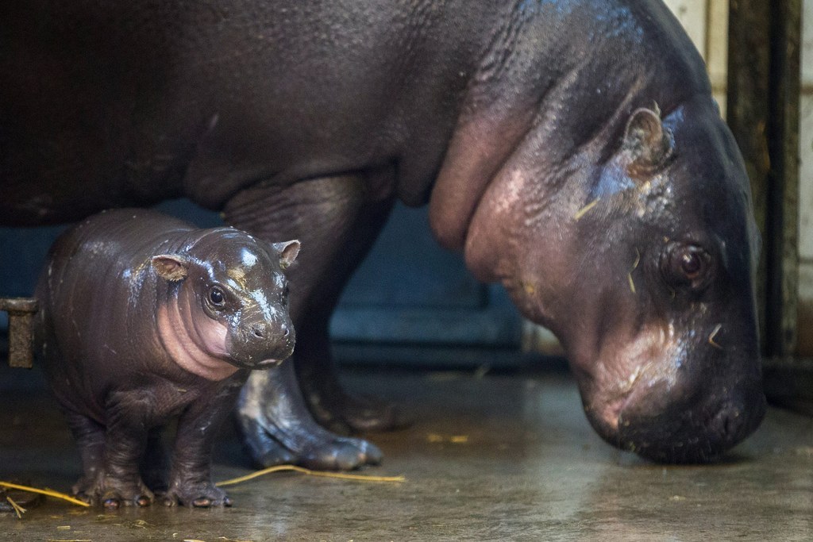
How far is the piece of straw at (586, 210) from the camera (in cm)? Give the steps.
Edge pixels: (574, 219), (599, 197)
Physical span: about 9.8 cm
Apparent span = sqrt((599 - 574)^2 + (219 - 197)^2) = 33 px
Focal length: about 2410 px
Depth = focal length * physical span / apparent span = 2410 * 9.8 / 33 = 715.7 cm
